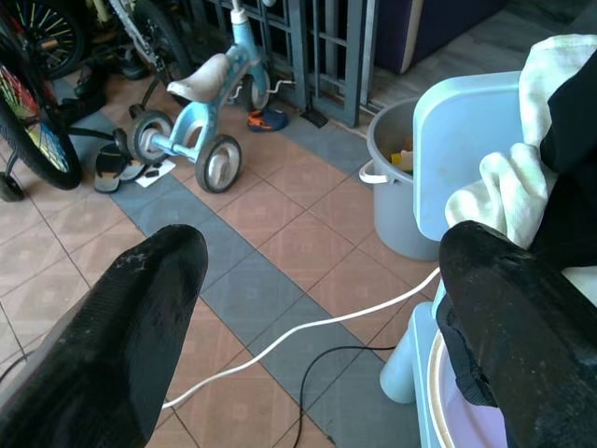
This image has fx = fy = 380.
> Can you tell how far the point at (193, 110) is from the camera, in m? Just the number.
1.133
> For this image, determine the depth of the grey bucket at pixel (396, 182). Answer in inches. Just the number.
30.6
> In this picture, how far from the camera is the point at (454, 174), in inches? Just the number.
14.6
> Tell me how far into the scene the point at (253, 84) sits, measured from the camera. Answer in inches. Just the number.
50.4
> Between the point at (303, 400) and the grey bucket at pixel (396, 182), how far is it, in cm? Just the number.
48.7
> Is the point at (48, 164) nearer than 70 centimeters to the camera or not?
No.
